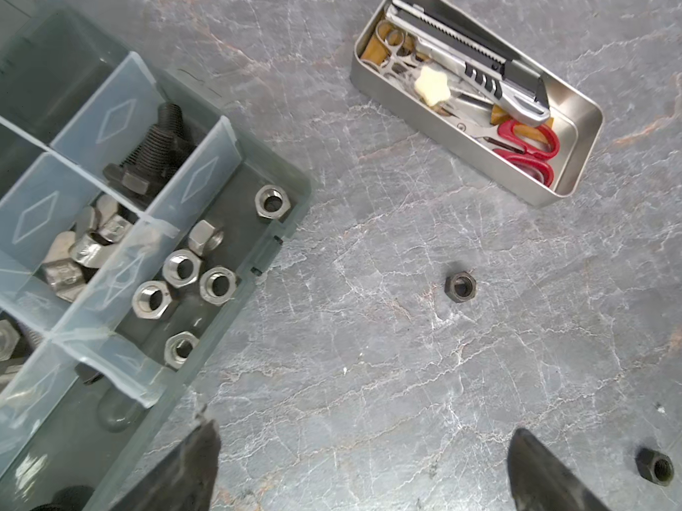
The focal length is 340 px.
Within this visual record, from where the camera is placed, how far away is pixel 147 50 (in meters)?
0.270

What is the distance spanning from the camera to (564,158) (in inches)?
10.88

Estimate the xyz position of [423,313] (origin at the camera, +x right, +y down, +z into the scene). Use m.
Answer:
(0.065, 0.042, 0.257)

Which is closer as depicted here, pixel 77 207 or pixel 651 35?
pixel 77 207

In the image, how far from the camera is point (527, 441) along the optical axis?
0.084 meters

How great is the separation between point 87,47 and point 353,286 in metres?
0.246

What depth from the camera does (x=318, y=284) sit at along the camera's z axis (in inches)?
10.03

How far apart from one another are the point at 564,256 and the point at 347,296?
0.186 metres

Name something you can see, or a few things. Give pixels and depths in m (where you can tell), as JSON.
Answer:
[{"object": "black nut", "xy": [460, 285], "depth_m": 0.258}, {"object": "metal tin", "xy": [574, 126], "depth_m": 0.281}, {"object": "dark grey organizer box", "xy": [282, 225]}, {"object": "black screw", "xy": [154, 155], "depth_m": 0.221}]

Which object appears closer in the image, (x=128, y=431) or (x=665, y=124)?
(x=128, y=431)

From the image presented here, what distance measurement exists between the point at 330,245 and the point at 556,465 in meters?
0.200

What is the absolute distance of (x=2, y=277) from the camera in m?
0.202

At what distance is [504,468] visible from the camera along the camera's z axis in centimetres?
24.6

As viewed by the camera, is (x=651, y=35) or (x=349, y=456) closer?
(x=349, y=456)

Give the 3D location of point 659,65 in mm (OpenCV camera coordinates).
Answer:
(313, -175, 307)

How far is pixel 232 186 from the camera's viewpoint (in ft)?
0.846

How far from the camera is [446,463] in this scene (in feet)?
0.799

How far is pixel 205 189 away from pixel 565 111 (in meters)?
0.302
